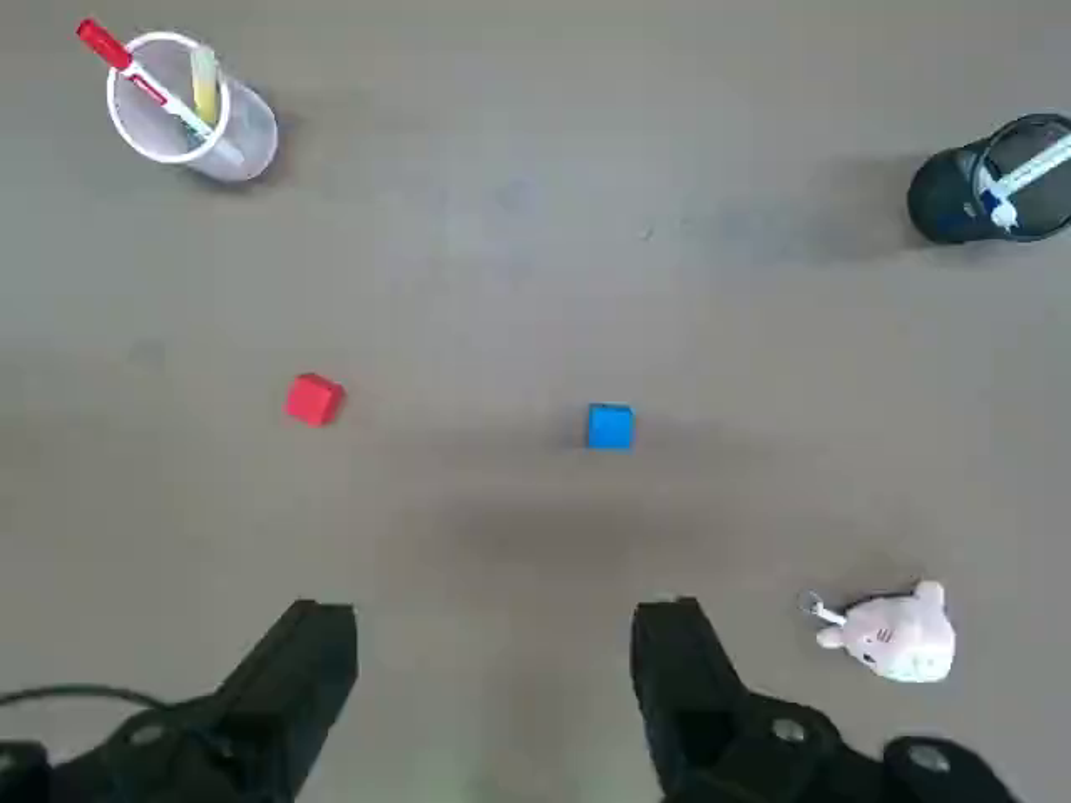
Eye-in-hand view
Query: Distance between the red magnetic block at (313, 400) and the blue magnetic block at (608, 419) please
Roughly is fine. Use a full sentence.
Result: The real-world distance between the red magnetic block at (313, 400) and the blue magnetic block at (608, 419) is approximately 26 cm.
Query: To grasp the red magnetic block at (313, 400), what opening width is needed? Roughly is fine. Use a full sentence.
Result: Width-wise, the red magnetic block at (313, 400) comes in at 4 cm.
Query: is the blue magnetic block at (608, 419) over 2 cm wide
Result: yes
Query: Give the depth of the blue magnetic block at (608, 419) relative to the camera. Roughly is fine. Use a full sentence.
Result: From the viewpoint of this photo, the blue magnetic block at (608, 419) is 56 cm away.
